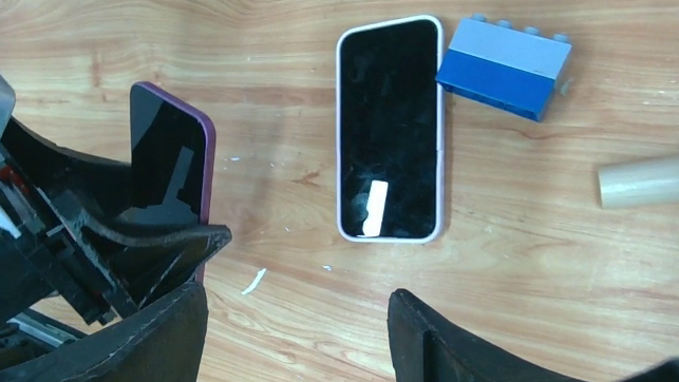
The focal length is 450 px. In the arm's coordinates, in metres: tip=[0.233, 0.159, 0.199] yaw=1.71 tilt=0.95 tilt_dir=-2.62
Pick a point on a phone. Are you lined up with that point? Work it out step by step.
Phone: at (391, 109)
Where the gripper would land, going straight down: (432, 257)
Offset right in the image ≈ -0.025 m
Offset up in the image ≈ 0.102 m
Image right, in the arm's axes = (cos(yaw), sin(yaw)) = (cos(1.71), sin(1.71)) = (-0.139, 0.990)
Image up, in the arm's axes = (-sin(yaw), cos(yaw)) = (-0.990, -0.139)
Move = offset right * image right + offset up * image up = -0.025 * (-0.139, 0.990) + 0.102 * (-0.990, -0.139) = (-0.098, -0.039) m
Target = tip + move = (0.233, 0.159) + (-0.098, -0.039) = (0.135, 0.120) m
Length of the move = sqrt((-0.098)^2 + (-0.039)^2) = 0.105 m
Lined up (within 0.02 m)? 0.105 >= 0.02, so no
